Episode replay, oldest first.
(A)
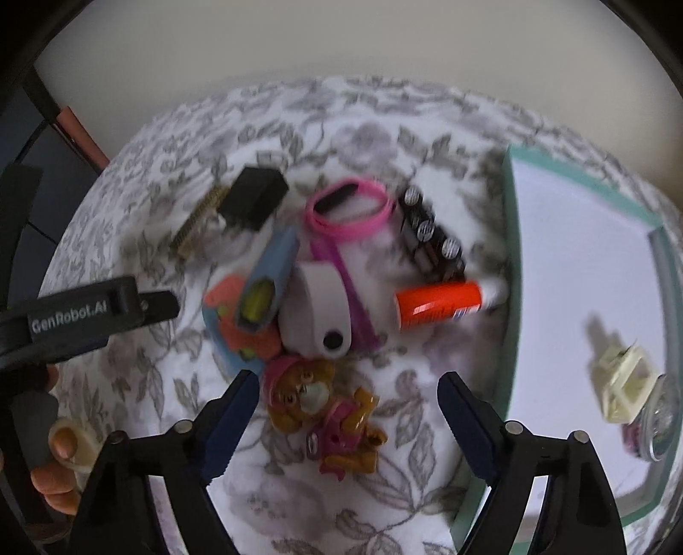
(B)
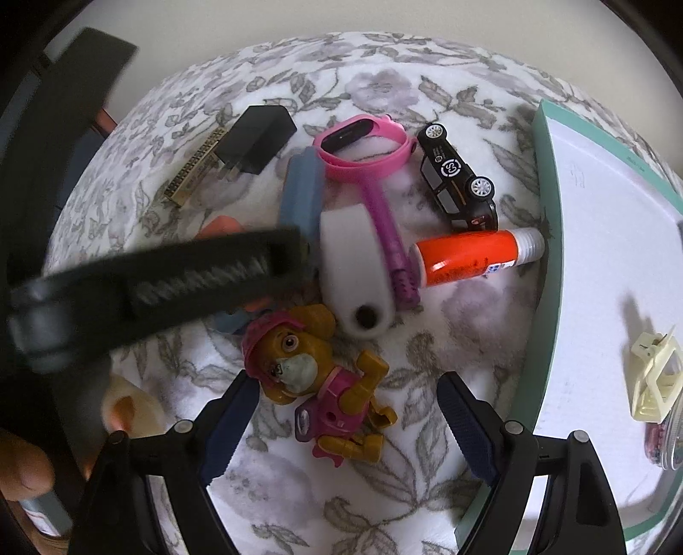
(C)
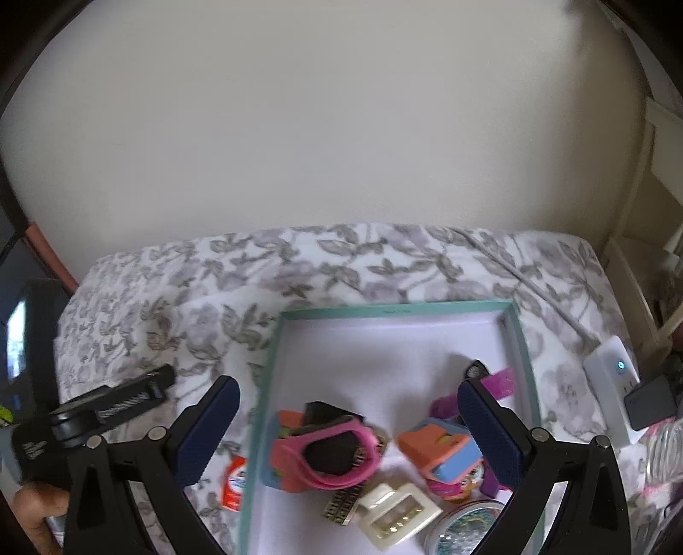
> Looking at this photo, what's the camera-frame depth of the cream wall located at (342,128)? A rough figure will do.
28 centimetres
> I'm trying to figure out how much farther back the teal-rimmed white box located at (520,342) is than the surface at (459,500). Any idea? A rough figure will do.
6 centimetres
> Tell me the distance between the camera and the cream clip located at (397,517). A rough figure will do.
13 centimetres
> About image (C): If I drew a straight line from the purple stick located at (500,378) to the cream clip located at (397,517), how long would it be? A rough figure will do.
11 centimetres
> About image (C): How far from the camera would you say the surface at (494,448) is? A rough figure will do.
7 centimetres
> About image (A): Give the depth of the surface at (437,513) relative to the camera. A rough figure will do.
11 centimetres
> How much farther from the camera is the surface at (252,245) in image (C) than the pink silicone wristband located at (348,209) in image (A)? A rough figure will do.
19 centimetres
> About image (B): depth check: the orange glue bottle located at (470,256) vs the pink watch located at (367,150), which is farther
the pink watch
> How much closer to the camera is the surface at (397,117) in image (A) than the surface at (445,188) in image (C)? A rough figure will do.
9 centimetres
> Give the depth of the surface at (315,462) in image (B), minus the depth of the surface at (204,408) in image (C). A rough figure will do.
4 centimetres
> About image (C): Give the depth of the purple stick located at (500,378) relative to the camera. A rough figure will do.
14 centimetres
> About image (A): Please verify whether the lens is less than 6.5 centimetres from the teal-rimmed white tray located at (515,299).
no
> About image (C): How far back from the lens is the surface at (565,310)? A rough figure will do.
22 centimetres
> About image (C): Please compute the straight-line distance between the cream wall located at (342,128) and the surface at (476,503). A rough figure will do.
40 centimetres
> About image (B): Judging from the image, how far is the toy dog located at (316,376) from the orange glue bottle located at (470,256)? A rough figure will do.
8 centimetres
